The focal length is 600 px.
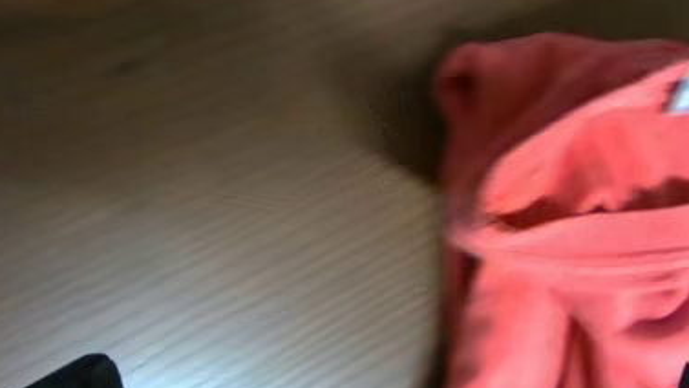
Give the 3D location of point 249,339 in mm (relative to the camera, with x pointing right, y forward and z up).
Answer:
(-29, 189, -45)

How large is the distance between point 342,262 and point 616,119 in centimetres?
10.2

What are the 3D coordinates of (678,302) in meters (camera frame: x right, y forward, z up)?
(0.116, 0.196, -0.038)

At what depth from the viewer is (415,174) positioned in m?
0.21

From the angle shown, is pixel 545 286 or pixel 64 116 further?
pixel 545 286

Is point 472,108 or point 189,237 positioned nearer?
point 189,237

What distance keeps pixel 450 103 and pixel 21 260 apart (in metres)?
0.14

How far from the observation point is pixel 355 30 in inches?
7.91

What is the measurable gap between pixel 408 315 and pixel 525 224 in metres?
0.05

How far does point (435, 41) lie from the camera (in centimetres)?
21.4

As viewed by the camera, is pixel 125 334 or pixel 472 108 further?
pixel 472 108

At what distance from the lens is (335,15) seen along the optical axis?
198 mm

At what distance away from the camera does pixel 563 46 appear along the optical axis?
0.19 metres

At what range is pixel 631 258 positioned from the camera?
0.627 ft

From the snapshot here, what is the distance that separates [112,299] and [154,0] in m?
0.09

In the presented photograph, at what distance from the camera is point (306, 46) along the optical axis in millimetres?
194

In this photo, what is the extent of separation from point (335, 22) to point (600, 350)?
0.14 m

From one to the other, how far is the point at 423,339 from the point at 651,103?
4.43 inches

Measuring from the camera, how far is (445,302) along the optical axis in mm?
218

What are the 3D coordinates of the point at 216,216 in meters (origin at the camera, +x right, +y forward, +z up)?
(-0.038, 0.184, -0.007)

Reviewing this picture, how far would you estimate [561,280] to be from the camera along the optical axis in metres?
0.20
